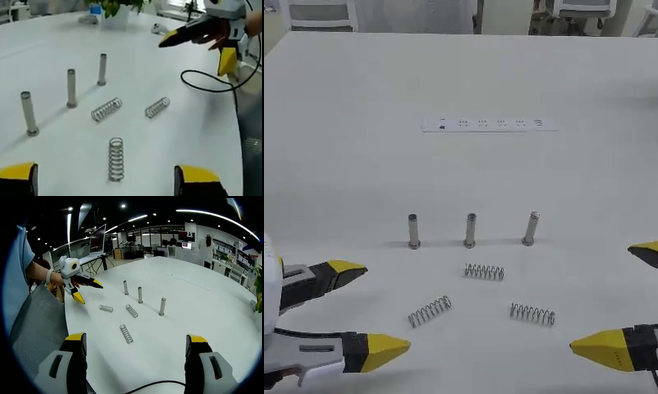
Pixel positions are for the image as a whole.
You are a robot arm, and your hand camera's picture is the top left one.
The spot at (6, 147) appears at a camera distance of one hundred sixty-four millimetres.
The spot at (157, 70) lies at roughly four hundred twenty-one millimetres from the camera.
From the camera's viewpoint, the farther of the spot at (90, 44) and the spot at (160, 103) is the spot at (90, 44).
